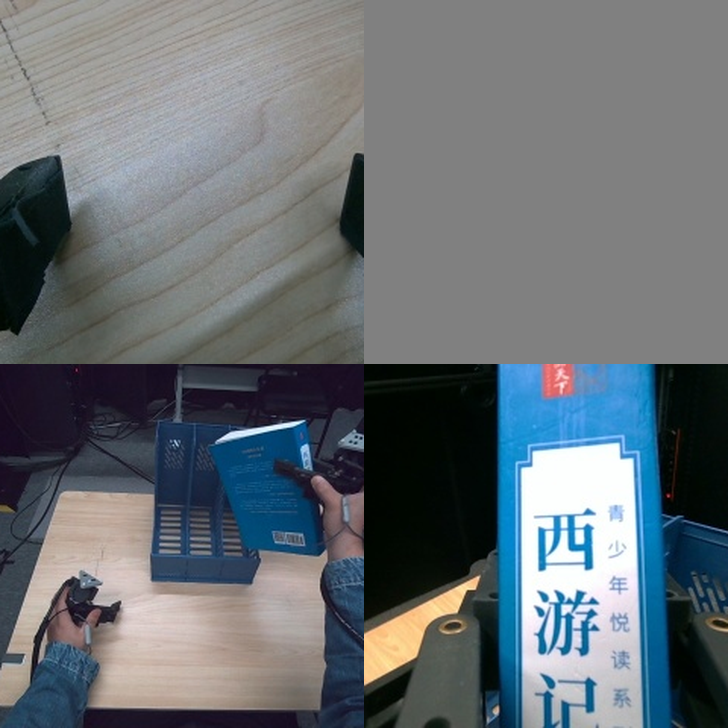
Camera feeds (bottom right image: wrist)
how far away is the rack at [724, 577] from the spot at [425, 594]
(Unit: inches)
56.2
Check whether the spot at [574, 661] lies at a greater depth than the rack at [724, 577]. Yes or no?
no
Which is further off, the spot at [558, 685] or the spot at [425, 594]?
spot at [425, 594]
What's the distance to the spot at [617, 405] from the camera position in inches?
2.8
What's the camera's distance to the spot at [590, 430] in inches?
2.8
